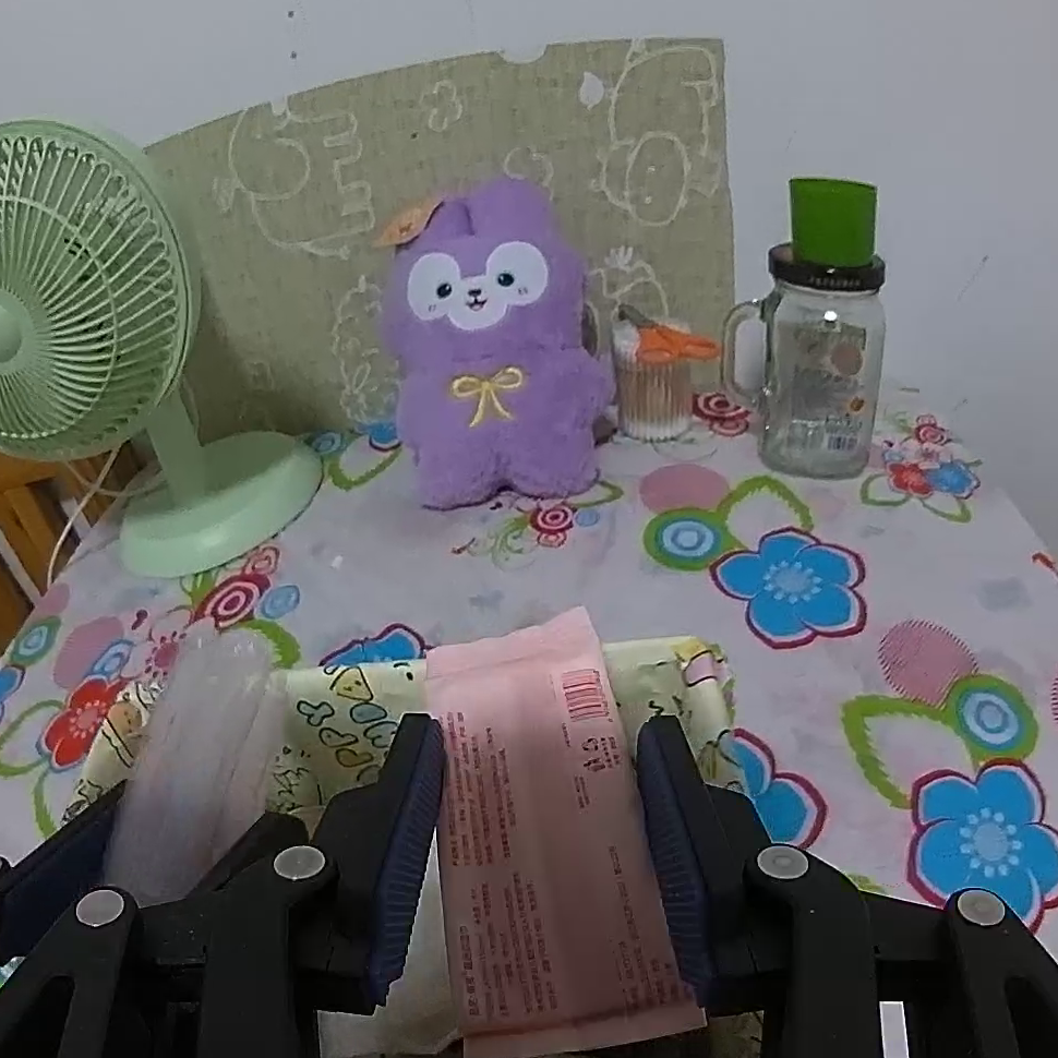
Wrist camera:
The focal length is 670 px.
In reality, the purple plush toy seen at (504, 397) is twelve centimetres wide.
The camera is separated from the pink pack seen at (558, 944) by ten centimetres.
